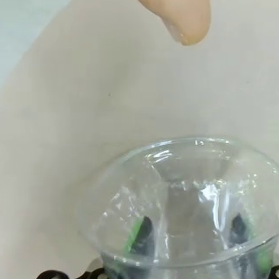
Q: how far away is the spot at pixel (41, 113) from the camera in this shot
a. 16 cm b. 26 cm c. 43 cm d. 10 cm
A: a
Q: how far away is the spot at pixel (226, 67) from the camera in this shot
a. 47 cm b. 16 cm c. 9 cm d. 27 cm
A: b
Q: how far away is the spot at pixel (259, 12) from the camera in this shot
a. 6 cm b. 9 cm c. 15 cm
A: c
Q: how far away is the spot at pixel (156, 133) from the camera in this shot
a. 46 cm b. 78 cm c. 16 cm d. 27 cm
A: c
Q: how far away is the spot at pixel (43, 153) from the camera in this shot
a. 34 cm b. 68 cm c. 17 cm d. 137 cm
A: c
